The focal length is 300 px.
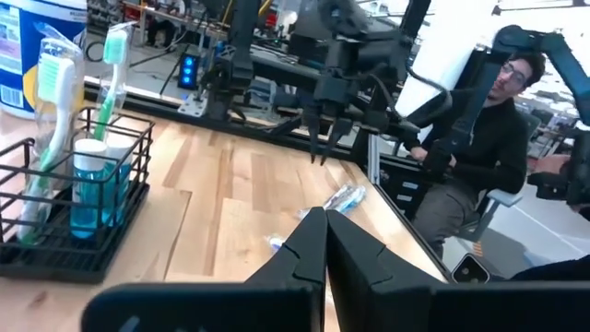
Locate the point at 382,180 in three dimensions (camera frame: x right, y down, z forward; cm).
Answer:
(21.5, 2.9, 76.0)

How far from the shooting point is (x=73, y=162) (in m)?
0.247

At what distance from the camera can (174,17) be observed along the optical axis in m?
3.489

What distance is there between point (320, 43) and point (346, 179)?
26.45 inches

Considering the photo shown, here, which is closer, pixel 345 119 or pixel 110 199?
pixel 110 199

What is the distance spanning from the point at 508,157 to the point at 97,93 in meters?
1.473

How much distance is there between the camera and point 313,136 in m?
0.488

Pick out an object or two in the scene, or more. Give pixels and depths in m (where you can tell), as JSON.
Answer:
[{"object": "blue bottle", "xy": [90, 174]}, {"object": "seated person", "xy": [478, 156], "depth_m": 1.278}, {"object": "caddy", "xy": [69, 197]}]

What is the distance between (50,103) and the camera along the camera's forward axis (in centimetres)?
18.0

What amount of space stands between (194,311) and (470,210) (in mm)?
1512

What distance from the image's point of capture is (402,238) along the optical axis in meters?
0.483

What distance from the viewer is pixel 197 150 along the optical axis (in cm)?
53.2

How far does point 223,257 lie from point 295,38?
3.420ft

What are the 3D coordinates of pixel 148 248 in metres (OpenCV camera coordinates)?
(-0.149, 0.079, 0.296)

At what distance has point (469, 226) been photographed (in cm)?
153.4

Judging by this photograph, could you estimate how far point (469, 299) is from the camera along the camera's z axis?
0.116 feet

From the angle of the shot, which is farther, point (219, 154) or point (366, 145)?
point (366, 145)
